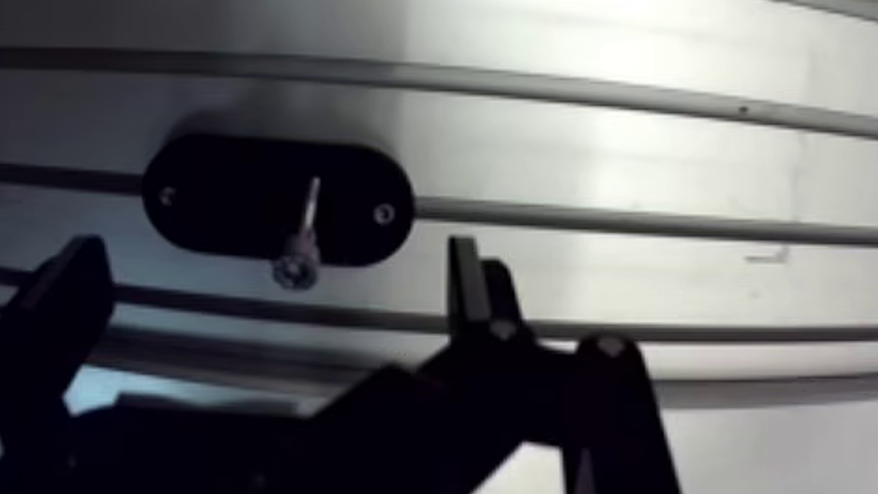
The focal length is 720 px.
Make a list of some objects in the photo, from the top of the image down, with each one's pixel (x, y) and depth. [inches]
- black oval plate: [202, 192], 10.2 in
- metal bolt: [297, 269], 8.9 in

